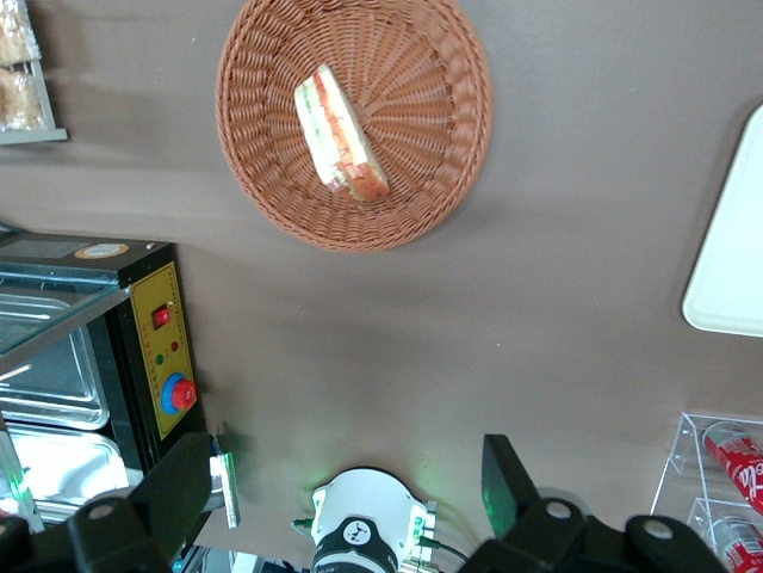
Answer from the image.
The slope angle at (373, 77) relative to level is 4°.
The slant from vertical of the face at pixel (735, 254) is 89°.
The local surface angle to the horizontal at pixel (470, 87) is 57°.
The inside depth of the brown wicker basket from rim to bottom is 4 centimeters.
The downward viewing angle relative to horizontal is 66°.
